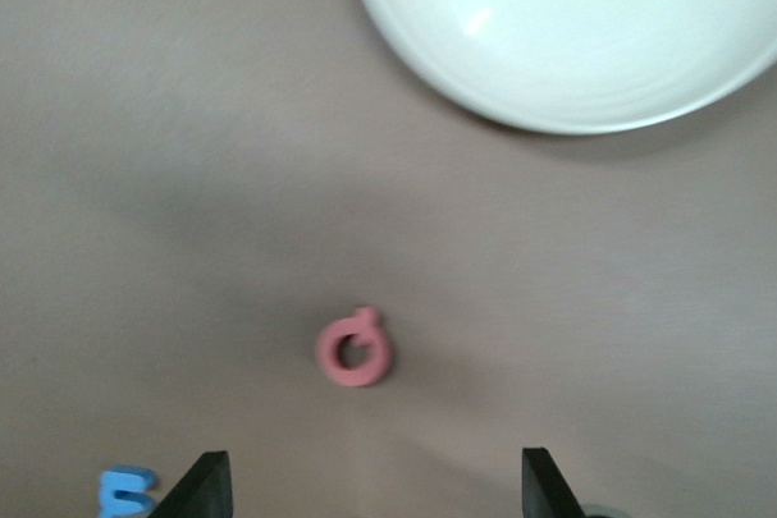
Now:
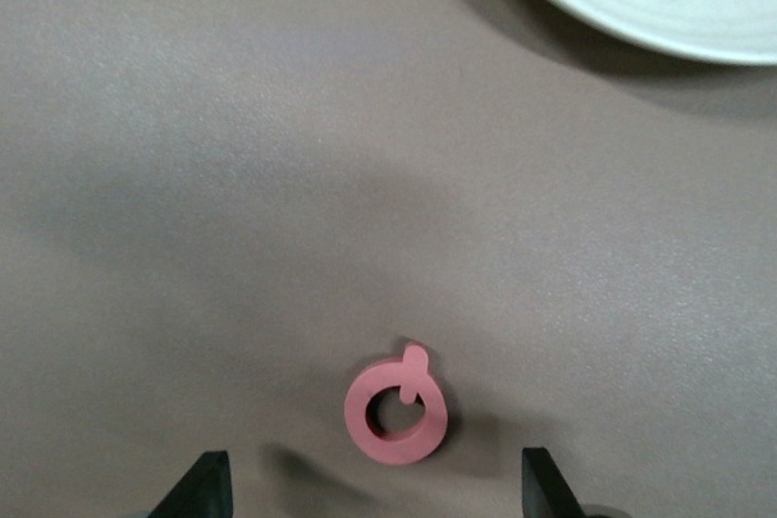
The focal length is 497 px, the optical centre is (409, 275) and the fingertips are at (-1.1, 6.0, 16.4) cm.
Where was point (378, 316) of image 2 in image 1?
[358, 281]
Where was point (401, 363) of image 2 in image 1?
[358, 319]
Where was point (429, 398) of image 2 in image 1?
[377, 343]
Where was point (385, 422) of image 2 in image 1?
[345, 356]
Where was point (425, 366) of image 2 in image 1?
[377, 322]
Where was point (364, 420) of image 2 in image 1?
[327, 355]
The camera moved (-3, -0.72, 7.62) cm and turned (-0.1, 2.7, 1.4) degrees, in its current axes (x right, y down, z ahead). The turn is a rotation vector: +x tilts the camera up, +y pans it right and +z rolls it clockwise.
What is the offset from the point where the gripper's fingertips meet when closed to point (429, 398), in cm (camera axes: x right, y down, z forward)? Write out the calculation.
In image 1: (377, 343)
Lens distortion: small
Without the rotation = (377, 343) rotated by (0.1, -2.7, -1.4) degrees = (355, 343)
Disparity in x = 355 - 429 = -74 px
Pixels from centre = 355 - 409 = -54 px
Depth = (focal length × move right - pixels from centre × move ahead) / disparity = (497 × (-3) - (-54) × 7.62) / (-74) = (-1491 - (-411.48)) / (-74) = -1079.52 / (-74) = 14.6 cm
Right of the camera = (x - centre x) × depth / focal length = (429 - 409) × 14.6 / 497 = 0.6 cm
Down from the camera = (y - centre y) × depth / focal length = (398 - 275) × 14.6 / 497 = 3.6 cm
Offset = (right, down, depth) - fingertips = (0.6, 3.6, 14.6) - (-1.1, 6.0, 16.4) = (1.7, -2.4, -1.8) cm
Between the fingers? no
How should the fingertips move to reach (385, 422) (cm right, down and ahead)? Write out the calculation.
In image 1: (345, 356)
Lens distortion: small
Without the rotation = (345, 356) rotated by (0.1, -2.7, -1.4) degrees = (323, 358)
Disparity in y = 358 - 422 = -64 px
Pixels from centre = 358 - 275 = 83 px
Depth = (focal length × move down - pixels from centre × move ahead) / disparity = (497 × (-0.72) - 83 × 7.62) / (-64) = (-357.84 - 632.46) / (-64) = -990.3 / (-64) = 15.5 cm
Right of the camera = (x - centre x) × depth / focal length = (385 - 409) × 15.5 / 497 = -0.7 cm
Down from the camera = (y - centre y) × depth / focal length = (422 - 275) × 15.5 / 497 = 4.6 cm
Offset = (right, down, depth) - fingertips = (-0.7, 4.6, 15.5) - (-1.1, 6.0, 16.4) = (0.4, -1.4, -0.9) cm
Between the fingers? maybe
